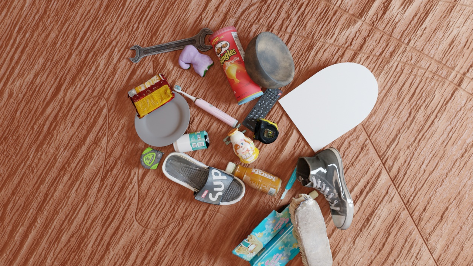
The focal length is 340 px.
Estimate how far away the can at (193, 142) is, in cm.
101.9
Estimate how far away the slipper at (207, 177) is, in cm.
101.8
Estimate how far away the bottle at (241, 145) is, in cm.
99.8
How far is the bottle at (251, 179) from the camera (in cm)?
100.9
